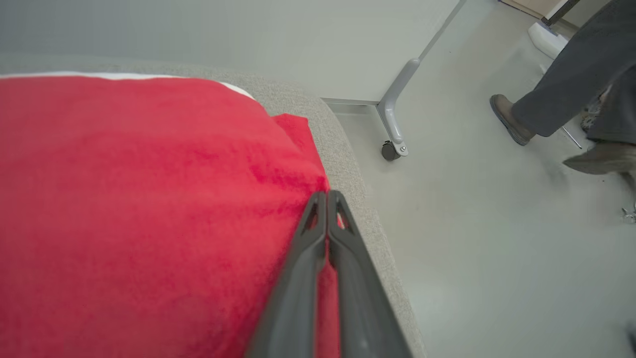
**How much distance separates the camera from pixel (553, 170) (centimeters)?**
around 108.1 cm

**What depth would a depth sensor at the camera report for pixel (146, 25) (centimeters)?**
around 43.5 cm

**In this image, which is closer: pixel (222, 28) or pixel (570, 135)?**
pixel (222, 28)

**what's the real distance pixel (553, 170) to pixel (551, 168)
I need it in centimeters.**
around 1.8 cm

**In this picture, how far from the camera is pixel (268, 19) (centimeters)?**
around 48.7 cm

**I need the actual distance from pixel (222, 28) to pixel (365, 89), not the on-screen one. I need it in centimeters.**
around 42.0 cm

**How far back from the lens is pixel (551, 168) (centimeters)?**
around 107.7 cm

